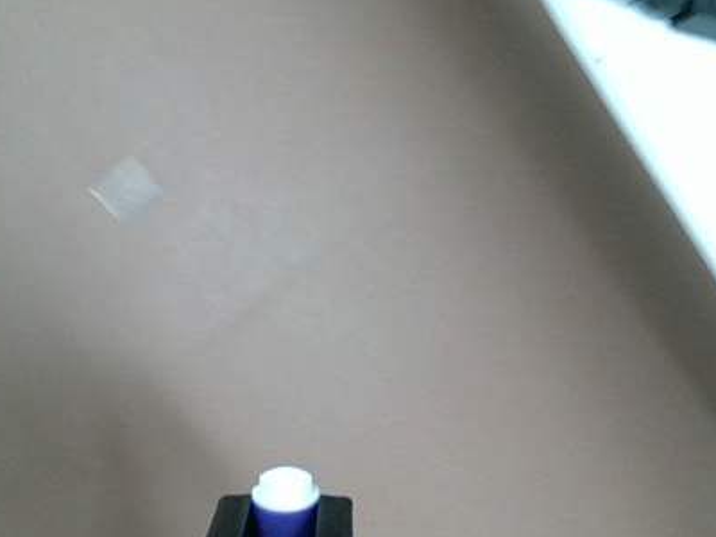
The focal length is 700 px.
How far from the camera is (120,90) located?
1.244ft

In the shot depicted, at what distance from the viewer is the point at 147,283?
37.9 cm

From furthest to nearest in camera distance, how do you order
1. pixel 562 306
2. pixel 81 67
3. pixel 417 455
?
pixel 562 306
pixel 417 455
pixel 81 67

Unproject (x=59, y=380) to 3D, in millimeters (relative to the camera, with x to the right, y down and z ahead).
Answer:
(-161, 60, 365)

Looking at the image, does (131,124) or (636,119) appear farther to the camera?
(636,119)

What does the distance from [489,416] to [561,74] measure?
0.719ft

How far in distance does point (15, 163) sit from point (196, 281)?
0.115m

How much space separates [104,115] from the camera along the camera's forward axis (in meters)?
0.376

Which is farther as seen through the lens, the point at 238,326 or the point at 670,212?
the point at 670,212

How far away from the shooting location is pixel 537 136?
0.440 m

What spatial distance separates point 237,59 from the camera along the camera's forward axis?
396 mm

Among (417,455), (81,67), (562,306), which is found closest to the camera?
(81,67)

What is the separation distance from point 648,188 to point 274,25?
0.849 feet

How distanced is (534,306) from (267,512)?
319 millimetres

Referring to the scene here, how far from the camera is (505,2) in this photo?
43.8cm

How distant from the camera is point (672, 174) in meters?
0.472

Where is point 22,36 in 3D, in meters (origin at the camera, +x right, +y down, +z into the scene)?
(-0.182, -0.126, 0.367)

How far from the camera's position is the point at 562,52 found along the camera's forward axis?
44.6 centimetres

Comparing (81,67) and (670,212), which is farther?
(670,212)

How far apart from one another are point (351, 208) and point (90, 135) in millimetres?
152

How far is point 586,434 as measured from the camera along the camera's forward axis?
440 millimetres

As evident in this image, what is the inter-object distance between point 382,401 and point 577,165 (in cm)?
19.3

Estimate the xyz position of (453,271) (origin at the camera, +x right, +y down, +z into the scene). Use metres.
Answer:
(0.057, 0.002, 0.423)
